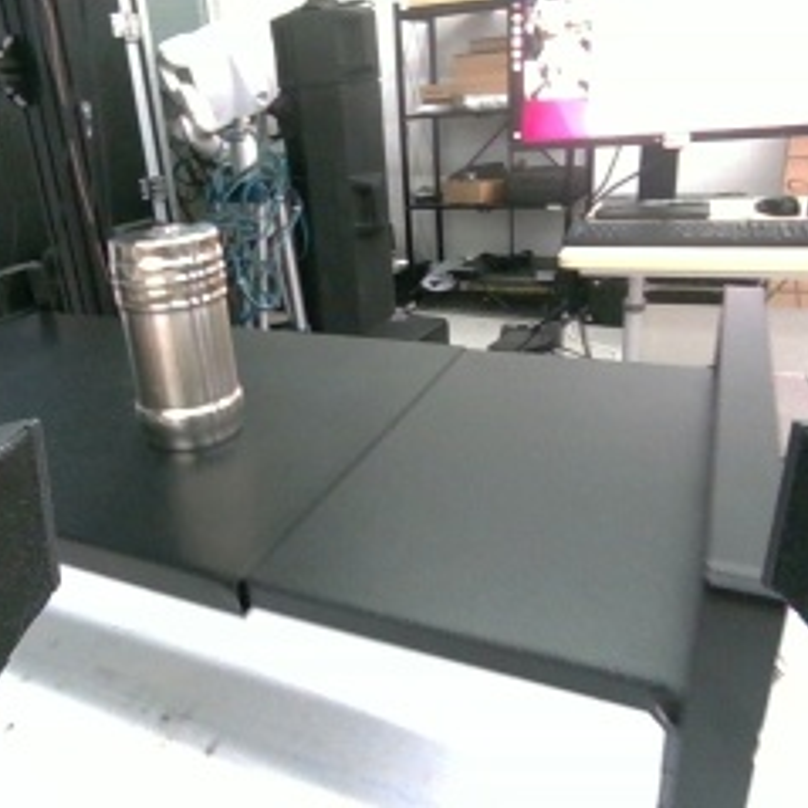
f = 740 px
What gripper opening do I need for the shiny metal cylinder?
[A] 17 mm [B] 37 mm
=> [B] 37 mm
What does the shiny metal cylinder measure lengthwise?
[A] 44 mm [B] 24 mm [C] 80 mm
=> [C] 80 mm
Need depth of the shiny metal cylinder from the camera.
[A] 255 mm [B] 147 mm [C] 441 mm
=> [A] 255 mm
